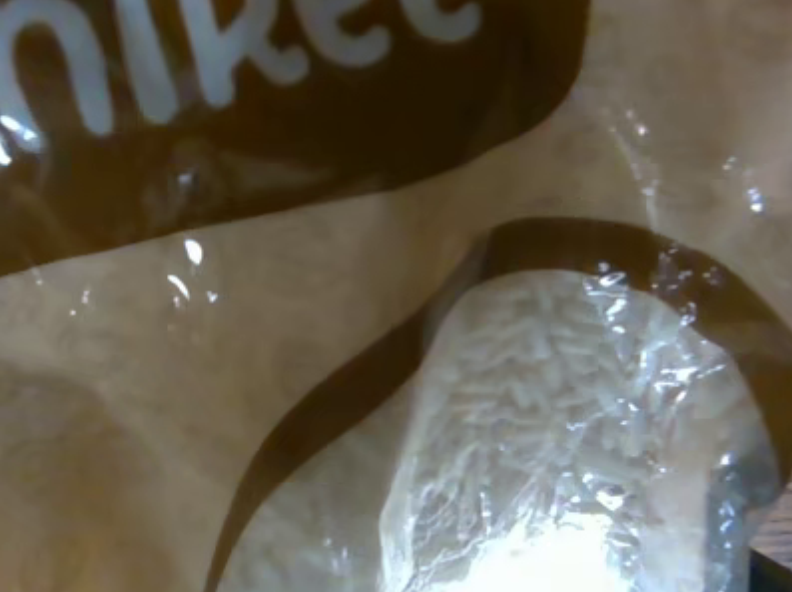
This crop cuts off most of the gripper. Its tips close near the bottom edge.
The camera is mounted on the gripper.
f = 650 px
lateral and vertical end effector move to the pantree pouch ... 0.5 centimetres left; 5.1 centimetres up.
